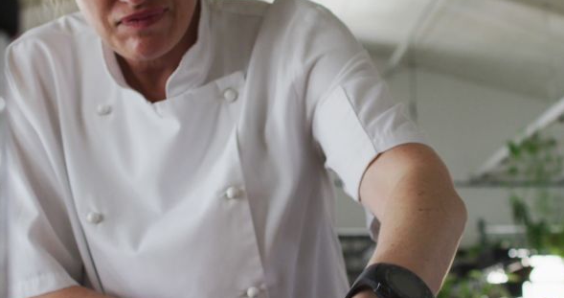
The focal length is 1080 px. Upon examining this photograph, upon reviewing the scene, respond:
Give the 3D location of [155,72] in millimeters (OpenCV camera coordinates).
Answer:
(-203, -123, 1740)

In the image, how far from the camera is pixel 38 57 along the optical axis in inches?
68.3

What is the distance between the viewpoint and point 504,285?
403 inches

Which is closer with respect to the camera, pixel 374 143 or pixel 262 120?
pixel 374 143

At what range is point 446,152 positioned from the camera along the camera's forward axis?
15.5 meters

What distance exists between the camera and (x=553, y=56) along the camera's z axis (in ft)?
41.7

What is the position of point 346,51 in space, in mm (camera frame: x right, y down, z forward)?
(96, -146, 1610)

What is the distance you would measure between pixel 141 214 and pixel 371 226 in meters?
0.35

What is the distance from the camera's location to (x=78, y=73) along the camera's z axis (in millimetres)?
1740

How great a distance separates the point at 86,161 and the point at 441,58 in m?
13.6

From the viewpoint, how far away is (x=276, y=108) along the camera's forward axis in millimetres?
1661

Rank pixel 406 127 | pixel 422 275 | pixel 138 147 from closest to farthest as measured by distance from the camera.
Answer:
pixel 422 275 → pixel 406 127 → pixel 138 147

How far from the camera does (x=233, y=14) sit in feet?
5.81

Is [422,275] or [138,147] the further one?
[138,147]

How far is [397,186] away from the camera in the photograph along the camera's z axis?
51.7 inches

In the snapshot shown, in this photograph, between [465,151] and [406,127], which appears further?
[465,151]

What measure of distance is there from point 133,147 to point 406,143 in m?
0.49

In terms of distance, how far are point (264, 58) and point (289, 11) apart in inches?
3.5

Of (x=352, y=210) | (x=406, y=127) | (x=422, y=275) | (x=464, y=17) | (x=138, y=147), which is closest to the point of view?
(x=422, y=275)

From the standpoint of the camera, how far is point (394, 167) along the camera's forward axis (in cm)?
137

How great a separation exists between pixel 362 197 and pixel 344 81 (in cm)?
18

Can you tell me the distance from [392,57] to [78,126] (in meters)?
13.6

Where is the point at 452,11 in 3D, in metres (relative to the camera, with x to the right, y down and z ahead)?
(1.99, -1.60, 12.51)
